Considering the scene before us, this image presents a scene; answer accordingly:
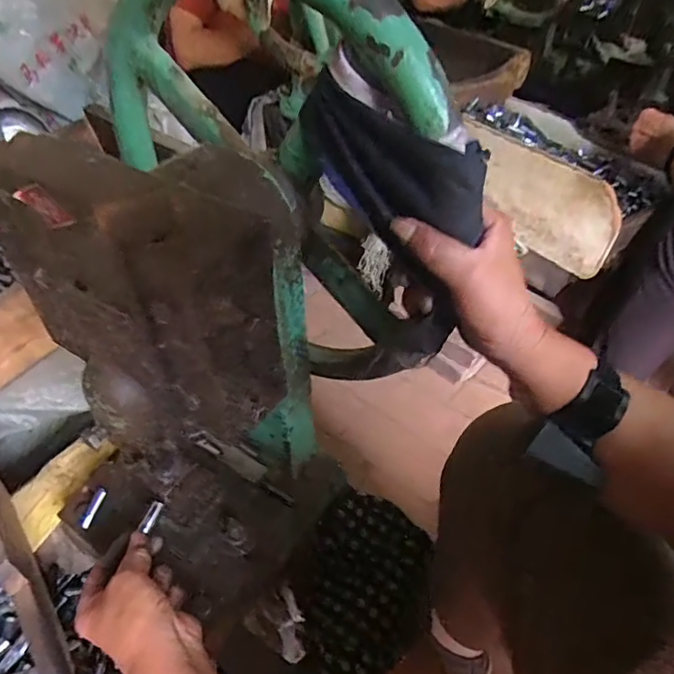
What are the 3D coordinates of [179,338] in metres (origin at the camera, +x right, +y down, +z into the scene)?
(-0.089, 0.002, 0.301)

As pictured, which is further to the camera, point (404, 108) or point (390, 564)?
point (390, 564)

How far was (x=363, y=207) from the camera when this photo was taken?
1.232 feet

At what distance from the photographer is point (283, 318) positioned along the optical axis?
0.428 meters

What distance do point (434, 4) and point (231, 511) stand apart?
5.348 feet

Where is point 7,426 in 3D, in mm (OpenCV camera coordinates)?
(-418, 116, 661)

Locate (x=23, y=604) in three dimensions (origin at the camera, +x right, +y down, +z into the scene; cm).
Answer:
(-26.6, 22.8, 42.7)

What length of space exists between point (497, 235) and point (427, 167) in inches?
2.71

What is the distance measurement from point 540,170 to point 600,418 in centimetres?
62.6

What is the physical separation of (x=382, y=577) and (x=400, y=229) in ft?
1.119

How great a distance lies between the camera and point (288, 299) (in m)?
0.420

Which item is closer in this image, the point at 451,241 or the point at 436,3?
the point at 451,241

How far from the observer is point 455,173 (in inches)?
12.95

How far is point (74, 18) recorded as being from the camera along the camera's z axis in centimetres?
147.3

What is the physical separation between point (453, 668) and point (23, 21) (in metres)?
1.708

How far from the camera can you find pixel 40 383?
26.03 inches

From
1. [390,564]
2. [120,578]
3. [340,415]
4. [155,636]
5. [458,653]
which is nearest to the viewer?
[155,636]

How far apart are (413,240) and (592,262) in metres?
0.622

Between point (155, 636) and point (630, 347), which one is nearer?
point (155, 636)

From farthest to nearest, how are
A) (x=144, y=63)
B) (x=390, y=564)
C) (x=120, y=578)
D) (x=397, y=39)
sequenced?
1. (x=390, y=564)
2. (x=144, y=63)
3. (x=120, y=578)
4. (x=397, y=39)

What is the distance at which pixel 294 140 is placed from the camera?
1.274 feet

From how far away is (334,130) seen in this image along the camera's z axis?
360 mm

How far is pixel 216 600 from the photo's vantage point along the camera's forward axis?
0.459m
